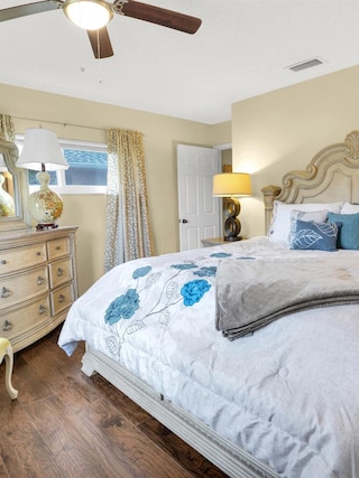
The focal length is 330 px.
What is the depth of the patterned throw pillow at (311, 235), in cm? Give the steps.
Edge pixels: (290, 234), (337, 237)
True size ≈ 36.1 cm
Apparent size = √((337 − 290)² + (237 − 234)²) = 47 px
Depth = focal length × true size ÷ apparent size = 330 × 36.1 ÷ 47 = 253.5 cm
